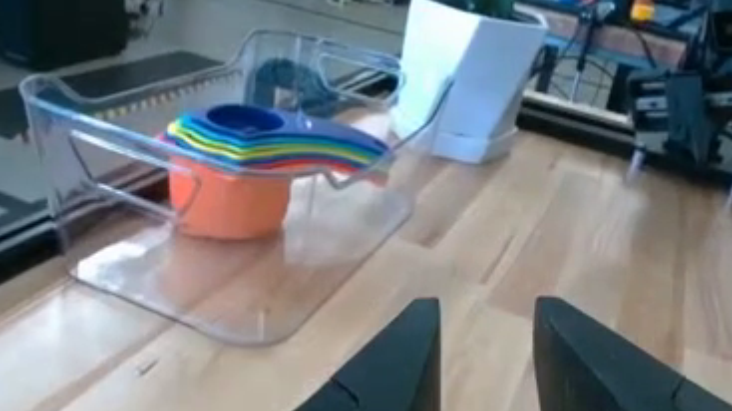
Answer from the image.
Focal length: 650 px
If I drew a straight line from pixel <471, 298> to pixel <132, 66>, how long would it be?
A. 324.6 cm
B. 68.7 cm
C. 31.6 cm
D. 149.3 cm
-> A
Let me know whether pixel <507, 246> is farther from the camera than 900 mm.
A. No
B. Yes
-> A
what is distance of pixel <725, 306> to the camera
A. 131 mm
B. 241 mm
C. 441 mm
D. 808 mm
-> C
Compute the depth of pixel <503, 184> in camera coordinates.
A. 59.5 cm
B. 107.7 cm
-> A
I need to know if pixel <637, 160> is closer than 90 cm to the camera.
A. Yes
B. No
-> A
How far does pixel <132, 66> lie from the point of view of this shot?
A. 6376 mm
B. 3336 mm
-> B
